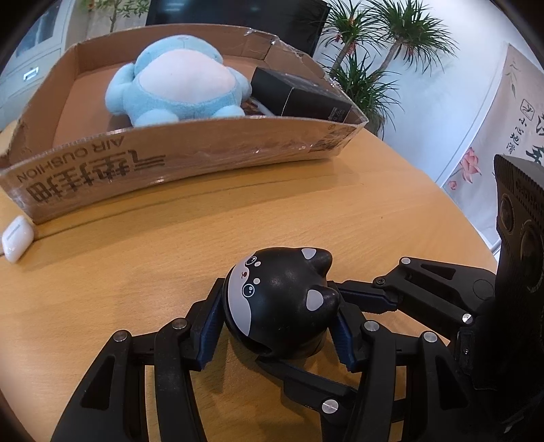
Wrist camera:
Question: How far from the camera would you say the black cat-head toy near (282, 303) is, in m?
Answer: 0.078

Question: Is the spot at pixel (442, 142) further away from the camera than the cardboard tray near (190, 160)?
Answer: yes

Question: Give me the range from the camera to the light blue plush near (180, 85). Give it in m.
Answer: 0.139

Question: Measure how far the cardboard tray near (190, 160) and the light blue plush near (180, 85) are from each other. Give it in m.
Answer: 0.072

Question: How much farther away does the black box near (299, 95) sit than the round wooden table near (136, 265), in m?
Answer: 0.065

Question: So how far is the round wooden table near (136, 265) from the spot at pixel (188, 207), in m?
Answer: 0.069

Question: Depth reading at the spot at pixel (292, 125), in m?
Answer: 0.177

Question: how far away is the spot at pixel (303, 371) from the camera in this shot
Give it in m.
Answer: 0.080

